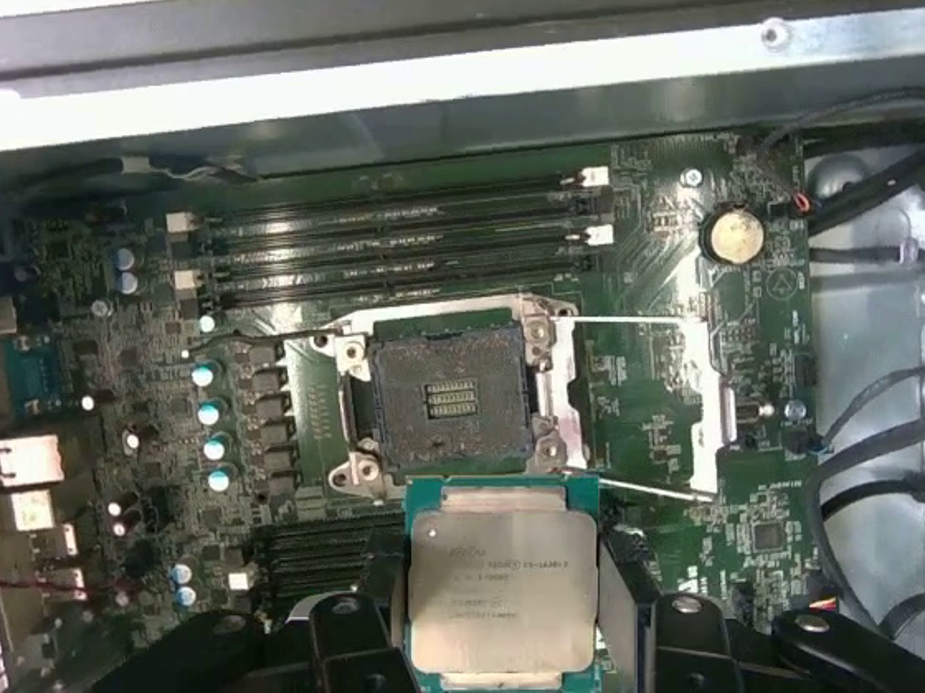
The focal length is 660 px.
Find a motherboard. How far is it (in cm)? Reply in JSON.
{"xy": [240, 362], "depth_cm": 25.3}
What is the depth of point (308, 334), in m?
0.248
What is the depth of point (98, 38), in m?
0.095
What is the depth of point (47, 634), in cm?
24.0
